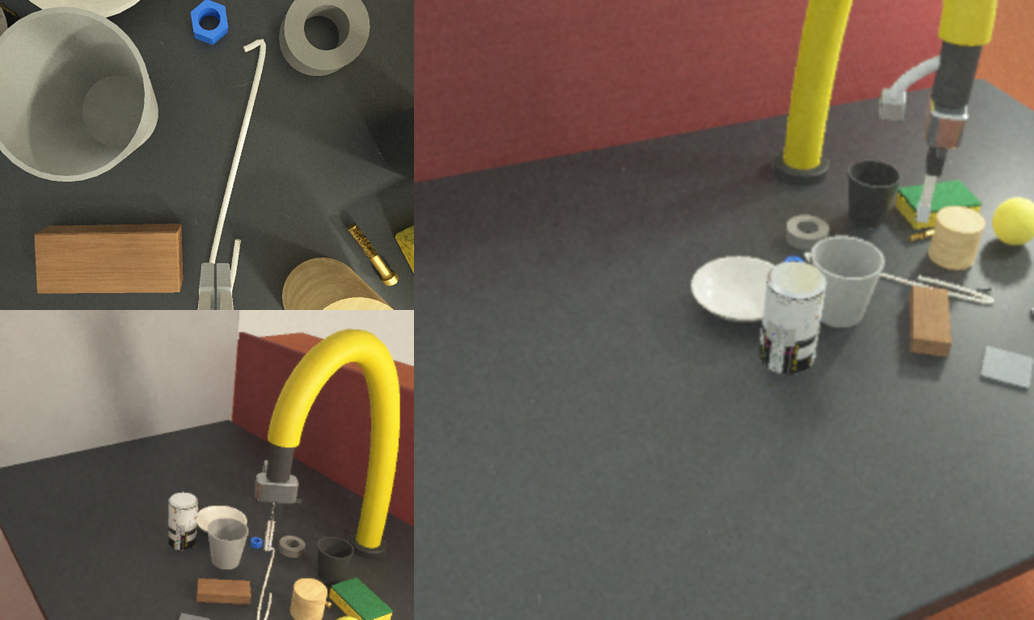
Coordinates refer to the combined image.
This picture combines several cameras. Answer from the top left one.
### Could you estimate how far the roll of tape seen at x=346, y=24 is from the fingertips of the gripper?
19.6 centimeters

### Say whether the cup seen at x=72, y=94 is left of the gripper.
yes

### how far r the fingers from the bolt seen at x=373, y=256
15.5 centimeters

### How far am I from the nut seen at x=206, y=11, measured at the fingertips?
18.8 centimeters

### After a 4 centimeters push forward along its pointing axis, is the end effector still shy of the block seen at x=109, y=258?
yes

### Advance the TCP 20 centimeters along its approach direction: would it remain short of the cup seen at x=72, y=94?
no

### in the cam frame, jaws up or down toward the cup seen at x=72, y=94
up

